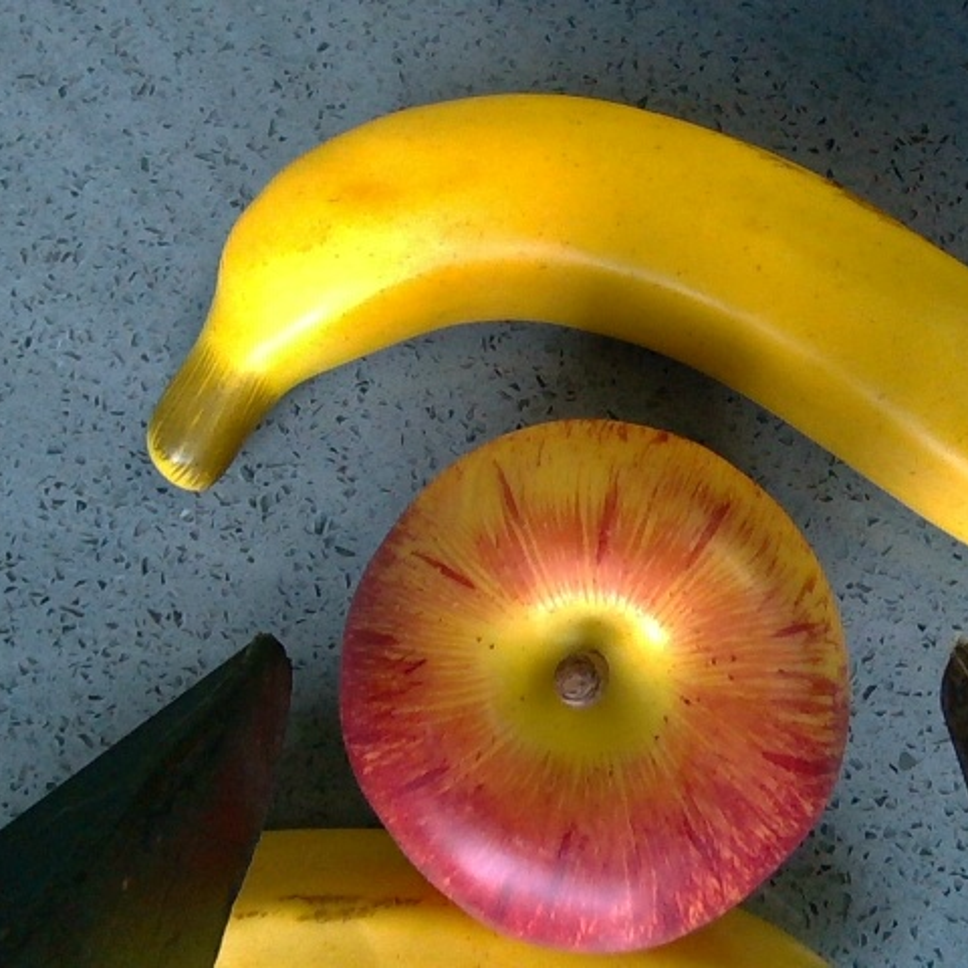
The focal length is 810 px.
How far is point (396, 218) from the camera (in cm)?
14.1
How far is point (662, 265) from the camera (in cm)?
14.0
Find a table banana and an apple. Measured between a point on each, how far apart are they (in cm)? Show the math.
Table banana: at (642, 226), depth ≈ 13.9 cm
Apple: at (597, 684), depth ≈ 9.8 cm
Offset across the image ≈ 7.0 cm
Depth offset = 13.9 - 9.8 = 4.1 cm
Distance = sqrt(offset across the image^2 + depth offset^2) = sqrt(7.0^2 + 4.1^2) = 8.1 cm
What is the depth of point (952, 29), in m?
0.182
